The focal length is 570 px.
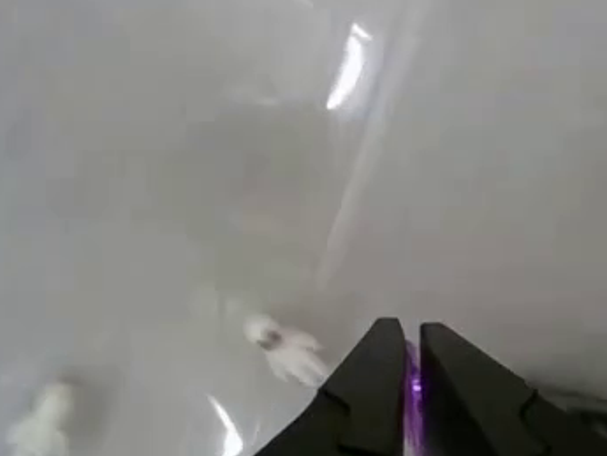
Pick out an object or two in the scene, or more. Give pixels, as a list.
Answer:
- purple trinket (412, 389)

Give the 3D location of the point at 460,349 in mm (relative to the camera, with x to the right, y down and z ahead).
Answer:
(25, 20, 89)

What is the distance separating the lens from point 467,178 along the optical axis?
225 millimetres

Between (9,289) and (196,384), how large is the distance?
73mm

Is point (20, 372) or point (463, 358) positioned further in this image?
point (20, 372)

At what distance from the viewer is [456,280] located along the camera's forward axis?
0.236 m

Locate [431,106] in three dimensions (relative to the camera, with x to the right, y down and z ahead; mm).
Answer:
(49, -46, 215)

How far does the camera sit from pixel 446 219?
22.7cm

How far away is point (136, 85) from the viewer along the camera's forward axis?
19.4cm

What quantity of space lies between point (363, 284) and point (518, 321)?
3.05 inches

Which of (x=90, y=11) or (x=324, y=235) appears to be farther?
(x=324, y=235)

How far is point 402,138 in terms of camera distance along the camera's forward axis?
0.707 feet

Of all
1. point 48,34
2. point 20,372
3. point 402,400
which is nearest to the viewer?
point 402,400

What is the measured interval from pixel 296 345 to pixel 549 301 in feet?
0.389

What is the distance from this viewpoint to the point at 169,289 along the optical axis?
213 mm

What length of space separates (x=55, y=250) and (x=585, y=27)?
8.47 inches

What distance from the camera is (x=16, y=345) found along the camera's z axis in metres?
0.207

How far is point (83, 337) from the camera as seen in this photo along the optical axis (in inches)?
8.30
